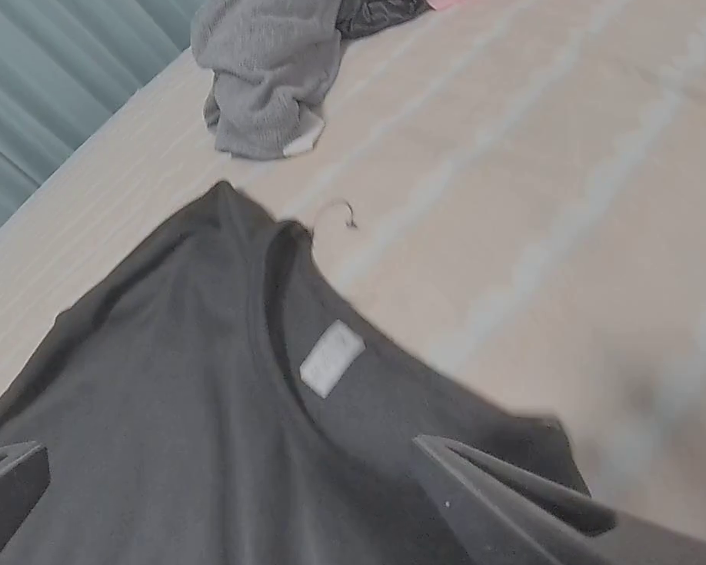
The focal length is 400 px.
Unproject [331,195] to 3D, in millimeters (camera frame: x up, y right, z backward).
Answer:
(58, -13, -267)

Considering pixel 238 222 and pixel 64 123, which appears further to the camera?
pixel 64 123

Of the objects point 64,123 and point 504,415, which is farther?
point 64,123

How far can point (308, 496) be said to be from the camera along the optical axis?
156 millimetres

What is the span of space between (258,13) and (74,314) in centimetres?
32.3

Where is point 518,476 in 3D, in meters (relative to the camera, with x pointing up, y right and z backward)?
(-0.039, 0.035, -0.079)

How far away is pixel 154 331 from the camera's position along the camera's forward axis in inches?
9.86

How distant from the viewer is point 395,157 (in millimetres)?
260

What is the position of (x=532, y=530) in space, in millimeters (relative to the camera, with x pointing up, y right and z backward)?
(-41, 33, -63)

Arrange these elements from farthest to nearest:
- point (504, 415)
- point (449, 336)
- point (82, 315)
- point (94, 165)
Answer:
1. point (94, 165)
2. point (82, 315)
3. point (449, 336)
4. point (504, 415)

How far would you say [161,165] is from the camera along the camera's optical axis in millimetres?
459

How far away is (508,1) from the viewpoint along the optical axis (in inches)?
12.08

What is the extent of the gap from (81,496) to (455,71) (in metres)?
0.394

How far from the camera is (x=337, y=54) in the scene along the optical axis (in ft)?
1.254

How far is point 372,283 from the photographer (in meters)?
0.213

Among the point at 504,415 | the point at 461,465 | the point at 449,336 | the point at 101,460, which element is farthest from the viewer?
the point at 101,460

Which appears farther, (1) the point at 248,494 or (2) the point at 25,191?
(2) the point at 25,191

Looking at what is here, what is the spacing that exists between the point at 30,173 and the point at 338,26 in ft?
4.776

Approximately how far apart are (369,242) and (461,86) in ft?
0.463

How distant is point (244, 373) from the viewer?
20.3cm

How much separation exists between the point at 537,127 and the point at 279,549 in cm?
24.5

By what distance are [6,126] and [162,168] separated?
1227 mm

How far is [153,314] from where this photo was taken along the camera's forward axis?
0.257m
